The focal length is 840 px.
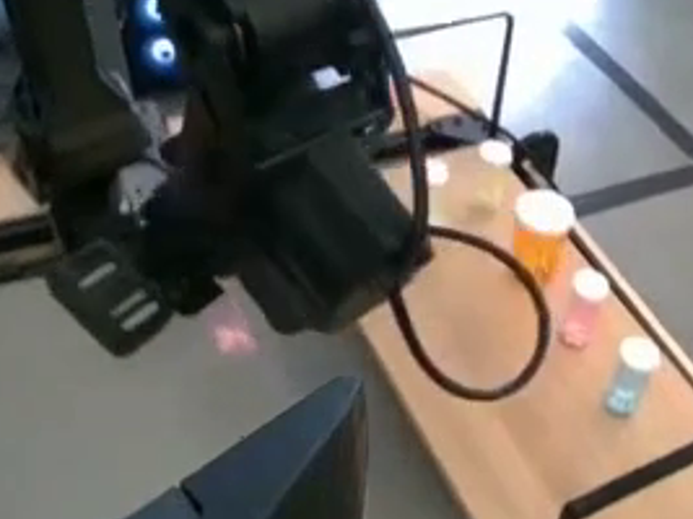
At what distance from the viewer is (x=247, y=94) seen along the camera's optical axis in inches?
13.15

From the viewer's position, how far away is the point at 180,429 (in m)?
0.625

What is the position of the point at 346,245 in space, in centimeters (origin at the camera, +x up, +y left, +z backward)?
(0.6, -0.1, -34.7)

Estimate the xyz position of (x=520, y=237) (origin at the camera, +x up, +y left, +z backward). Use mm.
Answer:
(17, -133, -636)

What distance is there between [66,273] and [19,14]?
0.690ft

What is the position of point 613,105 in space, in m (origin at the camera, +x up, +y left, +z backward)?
(0.449, -0.775, -2.380)

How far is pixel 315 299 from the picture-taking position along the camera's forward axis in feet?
1.189

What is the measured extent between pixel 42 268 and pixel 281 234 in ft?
1.369

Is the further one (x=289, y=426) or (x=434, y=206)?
(x=434, y=206)

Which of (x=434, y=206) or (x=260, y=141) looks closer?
(x=260, y=141)

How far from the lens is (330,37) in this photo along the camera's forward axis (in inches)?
13.37

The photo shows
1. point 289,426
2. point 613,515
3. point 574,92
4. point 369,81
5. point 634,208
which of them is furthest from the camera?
point 574,92

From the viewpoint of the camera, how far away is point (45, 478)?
0.601 m

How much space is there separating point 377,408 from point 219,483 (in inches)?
22.22

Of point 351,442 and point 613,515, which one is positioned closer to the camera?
point 351,442

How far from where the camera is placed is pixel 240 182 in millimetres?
371

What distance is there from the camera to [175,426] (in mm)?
627

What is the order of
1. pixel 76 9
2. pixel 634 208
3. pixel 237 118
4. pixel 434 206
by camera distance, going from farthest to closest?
pixel 634 208 > pixel 434 206 > pixel 76 9 > pixel 237 118

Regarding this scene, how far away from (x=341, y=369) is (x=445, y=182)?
19.6cm

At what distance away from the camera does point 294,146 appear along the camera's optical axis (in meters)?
0.348

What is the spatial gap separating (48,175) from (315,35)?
0.364m

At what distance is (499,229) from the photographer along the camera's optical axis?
0.703 m

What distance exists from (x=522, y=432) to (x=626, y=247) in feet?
4.959
